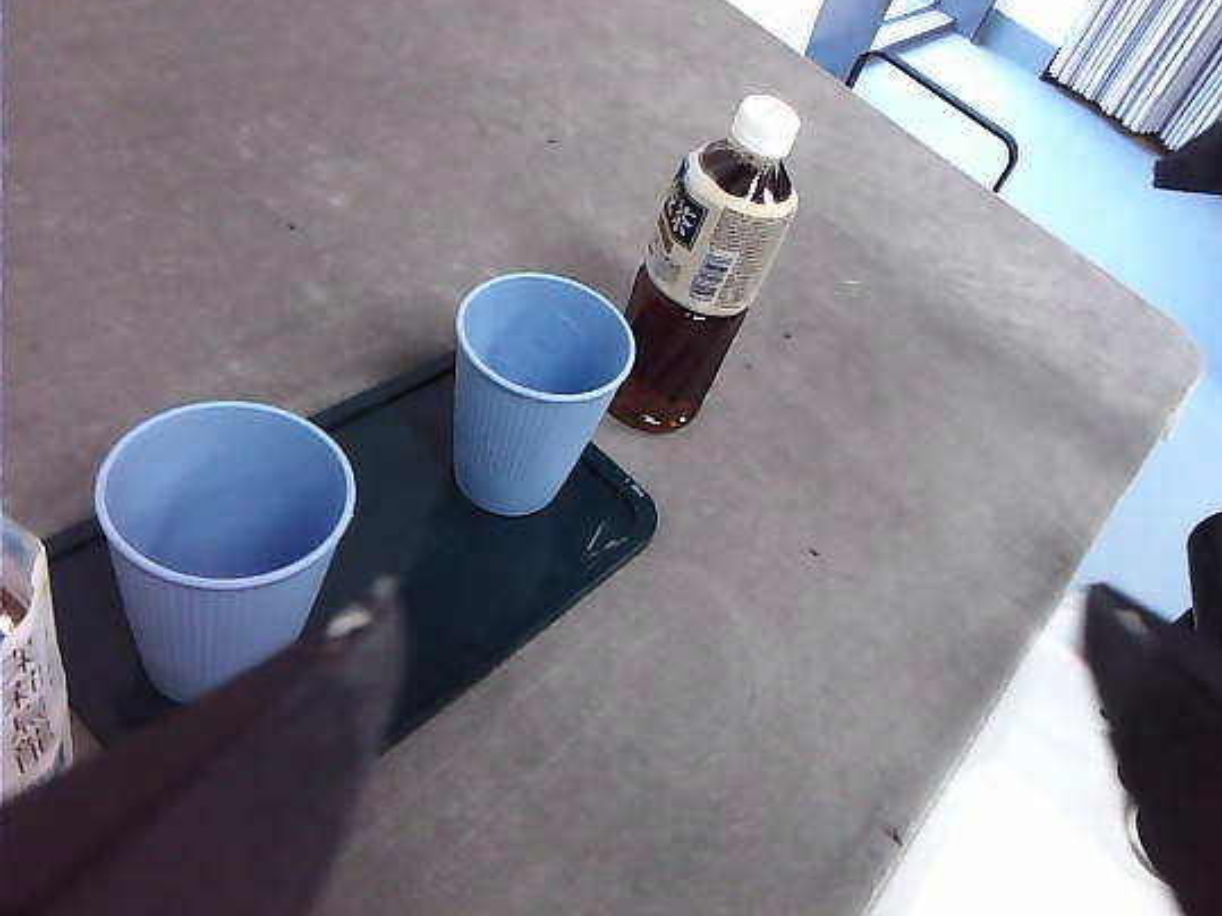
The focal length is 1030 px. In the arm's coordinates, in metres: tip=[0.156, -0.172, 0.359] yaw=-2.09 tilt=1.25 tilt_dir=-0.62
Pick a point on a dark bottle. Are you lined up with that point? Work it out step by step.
Dark bottle: pixel (706, 273)
Going straight down, the gripper lands: below the picture
Error right in the picture: about 0.040 m
Error up in the picture: about 0.380 m
Picture right, in the arm's axes = (cos(yaw), sin(yaw)) = (cos(-2.09), sin(-2.09)) = (-0.496, -0.868)
Picture up, in the arm's axes = (-sin(yaw), cos(yaw)) = (0.868, -0.496)
Move = error right * picture right + error up * picture up = 0.040 * (-0.496, -0.868) + 0.380 * (0.868, -0.496) = (0.310, -0.223) m
New position = tip + move = (0.156, -0.172) + (0.310, -0.223) = (0.466, -0.395) m
Length of the move = sqrt(0.310^2 + (-0.223)^2) = 0.382 m
Lined up (within 0.02 m)? 0.382 >= 0.02, so no
